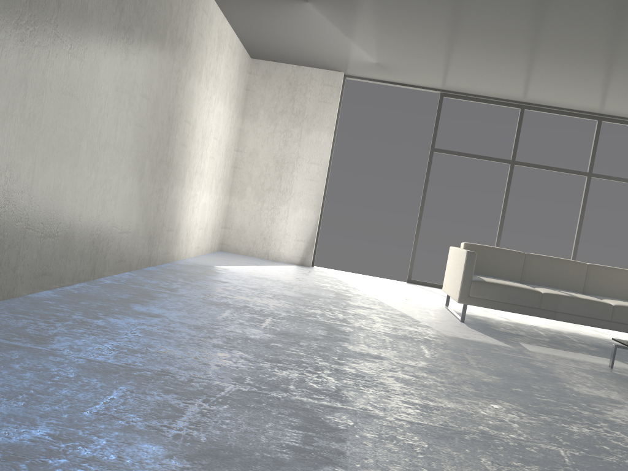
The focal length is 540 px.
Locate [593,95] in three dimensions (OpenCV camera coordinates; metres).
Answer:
(3.12, -1.56, 6.05)

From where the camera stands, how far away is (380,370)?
258 centimetres

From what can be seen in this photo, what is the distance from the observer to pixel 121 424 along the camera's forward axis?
1541 mm

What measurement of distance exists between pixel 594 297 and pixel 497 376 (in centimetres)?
229

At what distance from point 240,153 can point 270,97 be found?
81 cm

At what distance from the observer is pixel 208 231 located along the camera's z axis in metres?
6.33

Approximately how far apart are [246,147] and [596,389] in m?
5.08

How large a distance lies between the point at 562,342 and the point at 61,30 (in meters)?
4.08

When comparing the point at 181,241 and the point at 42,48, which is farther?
the point at 181,241

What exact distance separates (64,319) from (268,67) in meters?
5.11

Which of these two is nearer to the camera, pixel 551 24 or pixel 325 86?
pixel 551 24

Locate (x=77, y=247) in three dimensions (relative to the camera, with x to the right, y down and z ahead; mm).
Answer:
(-1448, 73, 3331)

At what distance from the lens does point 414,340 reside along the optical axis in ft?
11.2

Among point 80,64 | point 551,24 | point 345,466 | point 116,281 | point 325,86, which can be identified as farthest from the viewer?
point 325,86

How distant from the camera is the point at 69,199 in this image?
10.3ft

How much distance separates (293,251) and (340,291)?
1.95m

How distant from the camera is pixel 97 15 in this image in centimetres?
310

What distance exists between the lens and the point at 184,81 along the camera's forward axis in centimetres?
468

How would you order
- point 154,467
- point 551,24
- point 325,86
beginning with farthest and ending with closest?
point 325,86
point 551,24
point 154,467

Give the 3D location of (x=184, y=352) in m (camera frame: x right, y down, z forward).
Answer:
(-0.55, 0.50, 2.33)

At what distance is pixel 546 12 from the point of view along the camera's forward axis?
4174 millimetres

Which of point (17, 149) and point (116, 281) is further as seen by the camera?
point (116, 281)

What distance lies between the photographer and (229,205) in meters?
7.01
